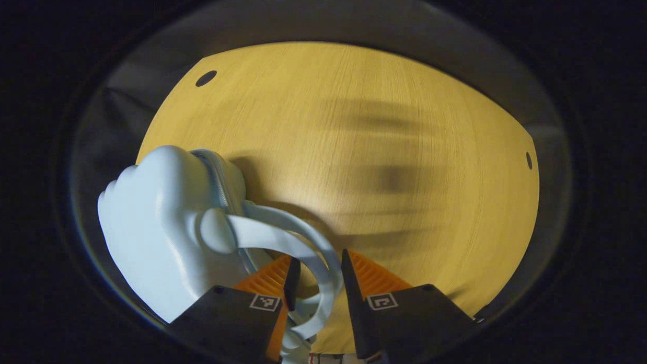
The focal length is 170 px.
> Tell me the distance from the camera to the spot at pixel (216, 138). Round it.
19 cm
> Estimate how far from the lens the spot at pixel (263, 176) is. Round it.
18 cm
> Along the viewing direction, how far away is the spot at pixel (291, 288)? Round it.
8 cm
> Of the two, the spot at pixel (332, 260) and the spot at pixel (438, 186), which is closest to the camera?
The spot at pixel (332, 260)
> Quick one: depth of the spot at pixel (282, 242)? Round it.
10 cm
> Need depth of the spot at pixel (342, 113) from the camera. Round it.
19 cm
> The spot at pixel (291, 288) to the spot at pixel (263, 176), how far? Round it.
14 cm
